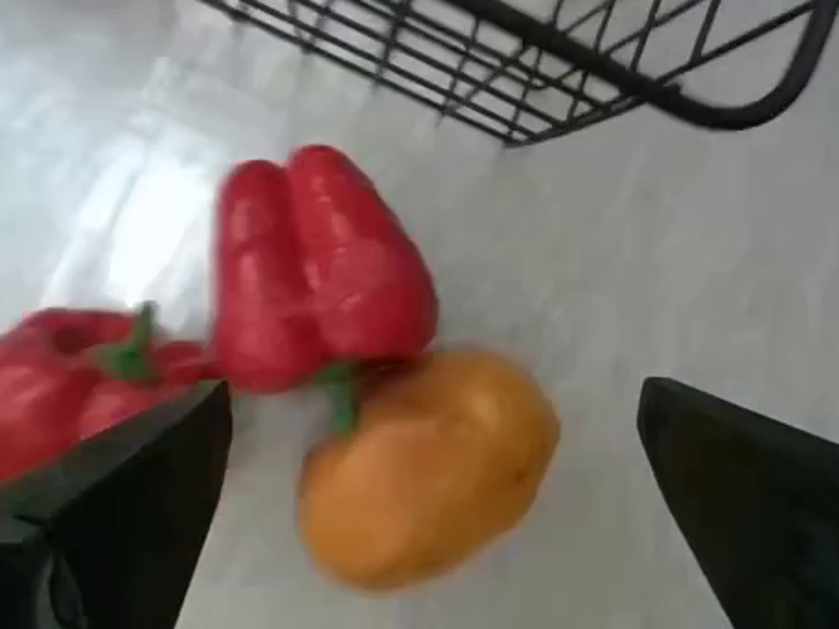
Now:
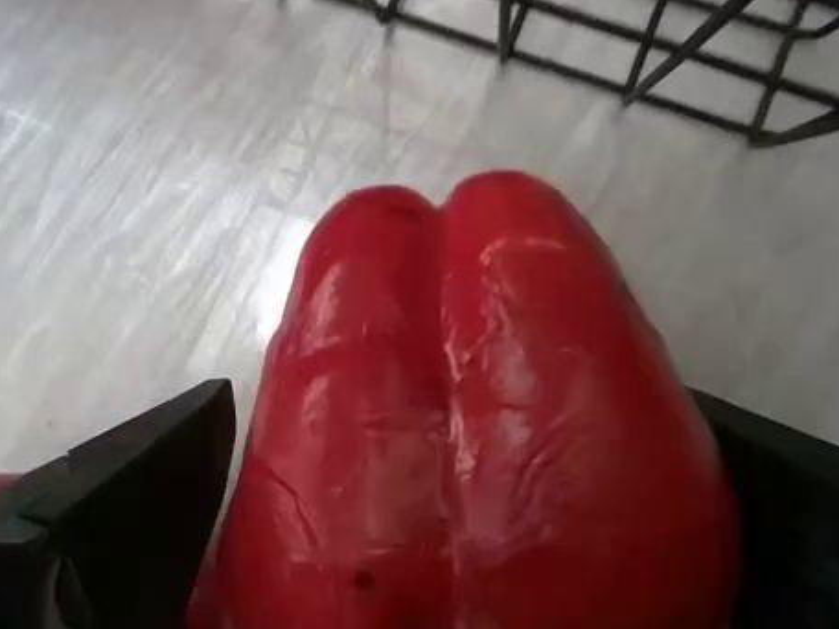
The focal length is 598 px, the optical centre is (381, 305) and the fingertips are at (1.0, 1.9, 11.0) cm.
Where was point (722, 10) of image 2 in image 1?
[493, 70]
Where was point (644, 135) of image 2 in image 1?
[451, 134]
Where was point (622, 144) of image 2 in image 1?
[439, 139]
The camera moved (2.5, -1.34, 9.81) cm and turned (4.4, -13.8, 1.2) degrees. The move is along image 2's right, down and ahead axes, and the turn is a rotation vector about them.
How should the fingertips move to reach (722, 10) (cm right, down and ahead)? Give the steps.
Same point in image 1: (493, 70)
Lens distortion: small
With the camera's turn undone = (493, 70) rotated by (-4.4, 13.8, -1.2) degrees = (642, 102)
Disparity in y = 102 - 10 = 92 px
Pixels from centre = 102 - 305 = -203 px
Depth = (focal length * move down - pixels from centre * move ahead) / disparity = (598 * (-1.34) - (-203) * 9.81) / 92 = (-801.32 - (-1991.43)) / 92 = 1190.11 / 92 = 12.9 cm
Right of the camera ~ 7.5 cm
Down from the camera ~ -6.5 cm
From the fingertips = (right, down, depth) - fingertips = (7.5, -6.5, 12.9) - (1.0, 1.9, 11.0) = (6.5, -8.4, 1.9) cm
Between the fingers? no
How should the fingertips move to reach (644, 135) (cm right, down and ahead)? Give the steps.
Same point in image 1: (451, 134)
Lens distortion: small
With the camera's turn undone = (451, 134) rotated by (-4.4, 13.8, -1.2) degrees = (598, 171)
Disparity in x = 598 - 644 = -46 px
Pixels from centre = 598 - 381 = 217 px
Depth = (focal length * move right - pixels from centre * move ahead) / disparity = (598 * 2.5 - 217 * 9.81) / (-46) = (1495 - 2128.77) / (-46) = -633.77 / (-46) = 13.8 cm
Right of the camera = (x - centre x) * depth / focal length = (644 - 381) * 13.8 / 598 = 6.1 cm
Down from the camera = (y - centre y) * depth / focal length = (135 - 305) * 13.8 / 598 = -3.9 cm
From the fingertips = (right, down, depth) - fingertips = (6.1, -3.9, 13.8) - (1.0, 1.9, 11.0) = (5.1, -5.8, 2.8) cm
Between the fingers? no
